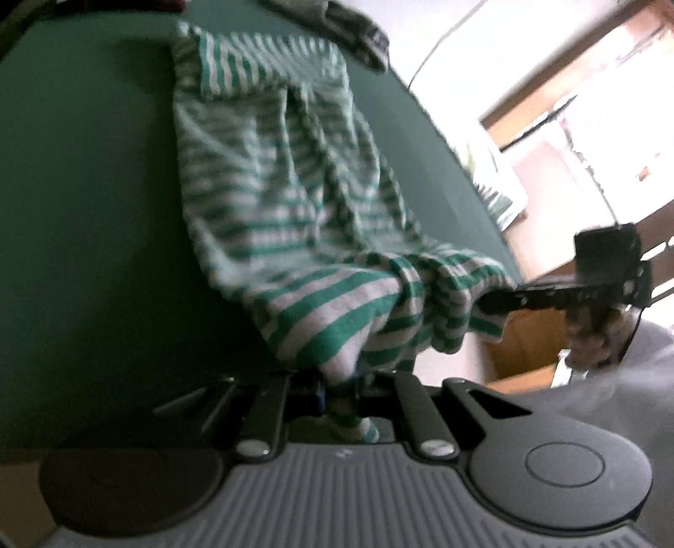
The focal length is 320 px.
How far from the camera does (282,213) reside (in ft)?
0.811

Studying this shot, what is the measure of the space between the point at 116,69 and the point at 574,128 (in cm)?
251.5

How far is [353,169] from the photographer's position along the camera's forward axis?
13.15 inches

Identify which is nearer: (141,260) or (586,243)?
(141,260)

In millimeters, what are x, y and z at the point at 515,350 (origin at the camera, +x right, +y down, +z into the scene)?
(975, 382, 1602)

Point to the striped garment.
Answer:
(291, 235)

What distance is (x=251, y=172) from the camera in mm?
247

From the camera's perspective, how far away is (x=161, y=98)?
253mm

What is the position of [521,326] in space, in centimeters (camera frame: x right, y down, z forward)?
(98.0, 24.0, 156.0)

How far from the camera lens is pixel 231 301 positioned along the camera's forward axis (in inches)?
8.61

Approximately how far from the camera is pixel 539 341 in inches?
58.38

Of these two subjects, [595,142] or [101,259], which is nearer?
[101,259]

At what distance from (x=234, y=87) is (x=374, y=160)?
0.186 meters

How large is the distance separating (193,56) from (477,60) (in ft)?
3.853

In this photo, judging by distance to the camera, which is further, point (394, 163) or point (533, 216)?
point (533, 216)

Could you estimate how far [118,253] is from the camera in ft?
0.599

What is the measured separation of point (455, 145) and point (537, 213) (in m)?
1.831

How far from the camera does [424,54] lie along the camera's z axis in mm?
875
